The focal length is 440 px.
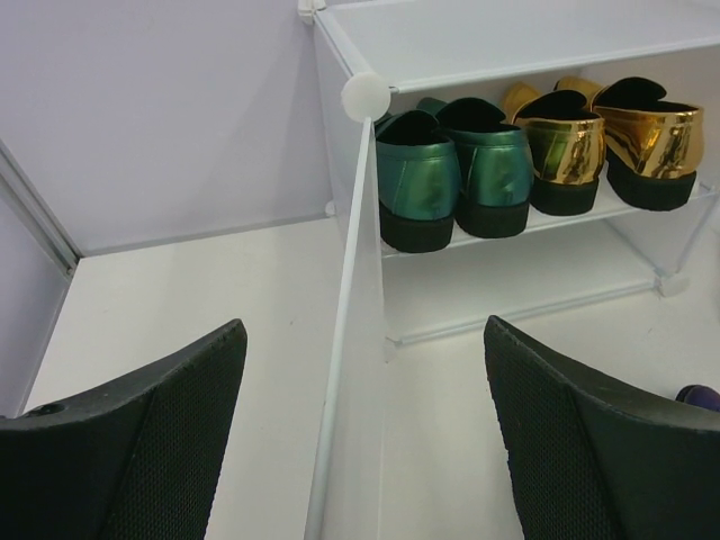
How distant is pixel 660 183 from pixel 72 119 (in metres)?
0.715

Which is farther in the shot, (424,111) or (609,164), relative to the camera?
(609,164)

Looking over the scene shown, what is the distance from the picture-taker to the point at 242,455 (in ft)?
1.529

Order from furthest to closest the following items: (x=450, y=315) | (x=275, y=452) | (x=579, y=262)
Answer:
(x=579, y=262)
(x=450, y=315)
(x=275, y=452)

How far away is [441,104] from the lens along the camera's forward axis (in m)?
0.495

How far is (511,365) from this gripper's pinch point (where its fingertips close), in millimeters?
51

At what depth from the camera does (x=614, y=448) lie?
0.229 ft

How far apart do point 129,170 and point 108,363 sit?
0.278 metres

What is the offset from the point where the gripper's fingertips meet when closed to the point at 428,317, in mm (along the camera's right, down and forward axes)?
(81, 41, 423)

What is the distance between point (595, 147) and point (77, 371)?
65.7 cm

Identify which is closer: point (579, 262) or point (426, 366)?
point (426, 366)

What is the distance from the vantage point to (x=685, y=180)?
1.500ft

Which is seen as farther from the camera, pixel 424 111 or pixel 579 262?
pixel 579 262

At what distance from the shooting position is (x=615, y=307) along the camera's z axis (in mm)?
577

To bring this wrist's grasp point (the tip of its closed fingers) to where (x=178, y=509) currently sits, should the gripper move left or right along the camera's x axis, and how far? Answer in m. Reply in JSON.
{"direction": "left", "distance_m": 0.040}

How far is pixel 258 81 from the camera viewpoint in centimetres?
59.2

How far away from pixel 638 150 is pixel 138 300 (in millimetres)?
656

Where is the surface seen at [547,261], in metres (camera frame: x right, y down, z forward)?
(0.259, -0.015, 0.630)

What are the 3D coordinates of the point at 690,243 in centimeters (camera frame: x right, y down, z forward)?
(40.4, -3.5, 54.4)

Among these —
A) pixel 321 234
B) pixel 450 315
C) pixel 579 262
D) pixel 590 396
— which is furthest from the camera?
pixel 321 234

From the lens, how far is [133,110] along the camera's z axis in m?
0.585

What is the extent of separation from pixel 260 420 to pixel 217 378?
403mm

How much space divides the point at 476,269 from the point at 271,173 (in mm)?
344

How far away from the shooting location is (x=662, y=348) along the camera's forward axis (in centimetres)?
53.2

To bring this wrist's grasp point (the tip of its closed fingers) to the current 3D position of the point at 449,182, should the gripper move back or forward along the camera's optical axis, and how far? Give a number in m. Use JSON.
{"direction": "forward", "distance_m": 0.260}

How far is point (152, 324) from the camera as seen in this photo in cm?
59.5

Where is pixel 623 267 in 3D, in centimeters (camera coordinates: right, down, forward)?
(36.1, -0.6, 61.4)
